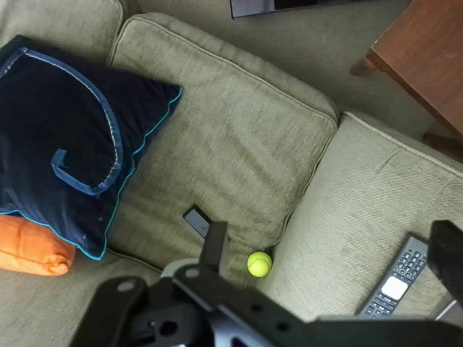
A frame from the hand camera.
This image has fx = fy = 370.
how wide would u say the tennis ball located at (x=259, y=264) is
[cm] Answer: Somewhere near 4.3 cm.
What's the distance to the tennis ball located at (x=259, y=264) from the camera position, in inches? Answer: Roughly 24.4 in from the viewpoint.
